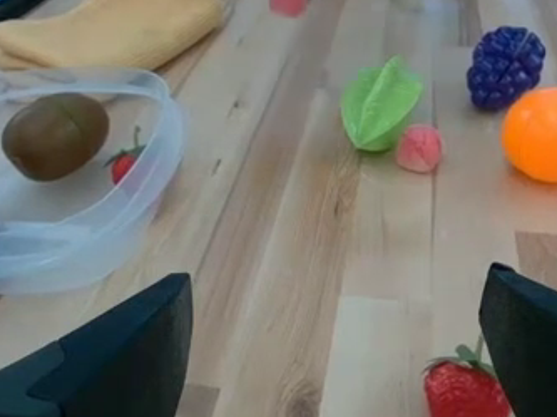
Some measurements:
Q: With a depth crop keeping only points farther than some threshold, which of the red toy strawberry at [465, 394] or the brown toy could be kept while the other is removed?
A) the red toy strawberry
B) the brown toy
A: B) the brown toy
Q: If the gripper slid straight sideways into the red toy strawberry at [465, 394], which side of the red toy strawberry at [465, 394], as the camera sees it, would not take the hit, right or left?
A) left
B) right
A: B) right
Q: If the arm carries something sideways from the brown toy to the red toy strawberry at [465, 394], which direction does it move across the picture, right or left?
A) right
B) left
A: A) right
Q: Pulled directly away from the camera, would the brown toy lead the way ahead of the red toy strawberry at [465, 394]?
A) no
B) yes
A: B) yes
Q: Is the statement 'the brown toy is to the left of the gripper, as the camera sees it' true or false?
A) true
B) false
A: A) true
